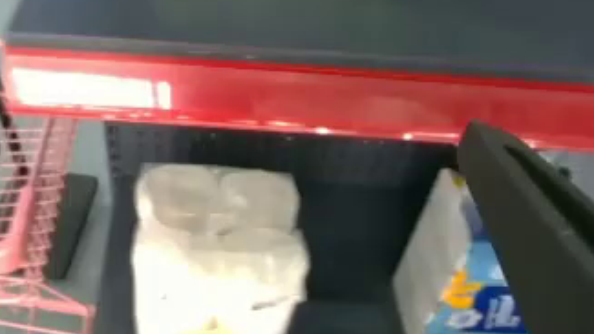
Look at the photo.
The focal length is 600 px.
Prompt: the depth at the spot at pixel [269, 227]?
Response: Its depth is about 60.2 cm.

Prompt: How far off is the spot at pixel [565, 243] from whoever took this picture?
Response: It's about 10.2 cm away.

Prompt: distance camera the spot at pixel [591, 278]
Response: It's about 9.5 cm away.

